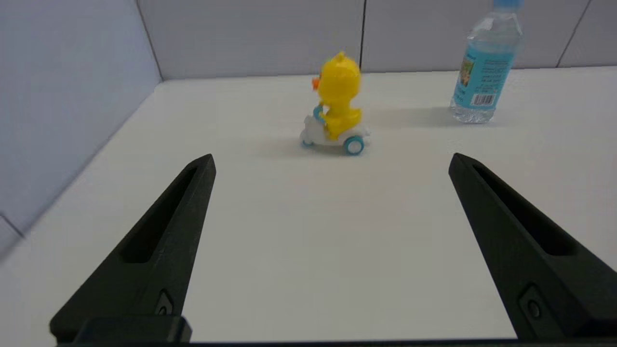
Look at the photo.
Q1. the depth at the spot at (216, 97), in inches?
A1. 22.6 in

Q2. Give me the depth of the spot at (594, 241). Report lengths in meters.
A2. 0.299 m

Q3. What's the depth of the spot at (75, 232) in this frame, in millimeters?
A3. 330 mm

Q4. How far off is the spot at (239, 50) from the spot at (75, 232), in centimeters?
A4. 43.1 cm

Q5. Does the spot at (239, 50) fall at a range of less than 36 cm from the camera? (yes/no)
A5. no

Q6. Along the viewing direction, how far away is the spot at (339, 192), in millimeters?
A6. 367 mm

